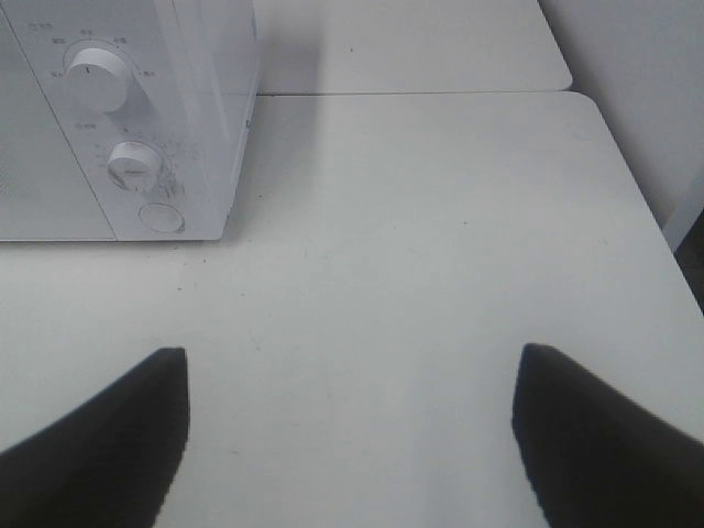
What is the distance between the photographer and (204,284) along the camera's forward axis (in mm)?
475

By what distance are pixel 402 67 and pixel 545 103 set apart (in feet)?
0.586

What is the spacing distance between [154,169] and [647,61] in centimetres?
48.6

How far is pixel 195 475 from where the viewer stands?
37.0 centimetres

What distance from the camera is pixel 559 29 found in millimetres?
762

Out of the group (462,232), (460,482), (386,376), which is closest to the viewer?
(460,482)

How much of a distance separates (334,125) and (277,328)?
0.269 m

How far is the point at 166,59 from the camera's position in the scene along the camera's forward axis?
1.165 feet

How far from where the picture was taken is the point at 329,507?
0.356 metres

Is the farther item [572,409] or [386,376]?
[386,376]

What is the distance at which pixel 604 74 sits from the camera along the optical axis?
0.645 m

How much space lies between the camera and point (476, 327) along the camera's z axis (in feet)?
1.454

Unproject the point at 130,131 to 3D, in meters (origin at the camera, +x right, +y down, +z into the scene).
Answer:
(-0.158, -0.080, 0.396)

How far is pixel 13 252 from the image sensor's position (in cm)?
50.1

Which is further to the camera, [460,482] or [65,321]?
[65,321]

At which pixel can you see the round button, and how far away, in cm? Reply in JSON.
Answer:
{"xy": [163, 216], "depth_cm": 46.2}

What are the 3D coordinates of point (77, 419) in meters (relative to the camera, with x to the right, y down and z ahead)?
(-0.042, 0.027, 0.086)

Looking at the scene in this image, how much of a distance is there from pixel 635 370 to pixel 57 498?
435 millimetres
